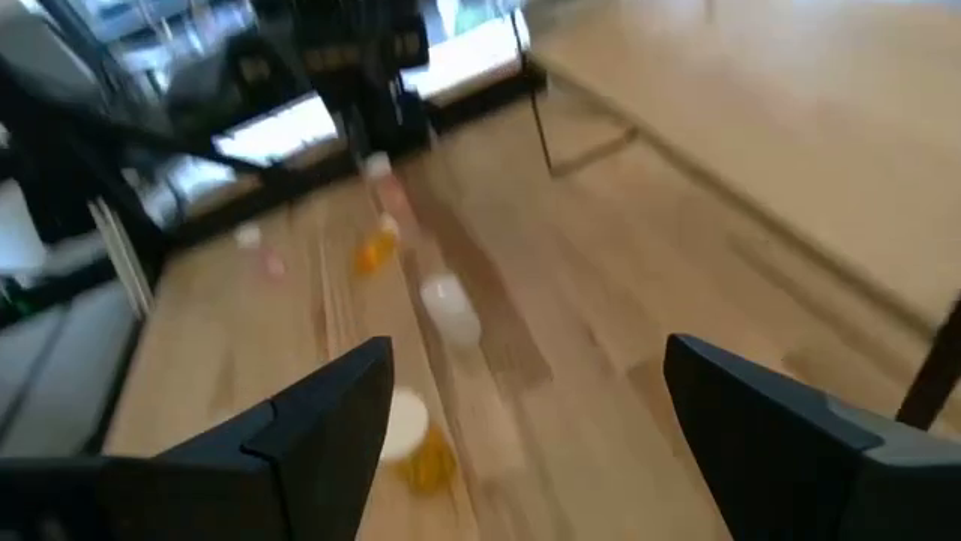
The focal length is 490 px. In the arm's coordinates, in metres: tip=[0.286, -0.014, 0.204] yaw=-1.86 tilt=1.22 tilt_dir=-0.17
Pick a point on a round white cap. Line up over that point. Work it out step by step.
Round white cap: pixel (409, 421)
Spot straight below the gripper: below the image
Error right in the image ≈ -0.109 m
Error up in the image ≈ 0.087 m
Image right, in the arm's axes = (cos(yaw), sin(yaw)) = (cos(-1.86), sin(-1.86)) = (-0.285, -0.958)
Image up, in the arm's axes = (-sin(yaw), cos(yaw)) = (0.958, -0.285)
Move = error right * image right + error up * image up = -0.109 * (-0.285, -0.958) + 0.087 * (0.958, -0.285) = (0.114, 0.080) m
New position = tip + move = (0.286, -0.014) + (0.114, 0.080) = (0.400, 0.066) m
Length of the move = sqrt(0.114^2 + 0.080^2) = 0.139 m
Lined up before the move (within 0.02 m)? 0.139 >= 0.02, so no
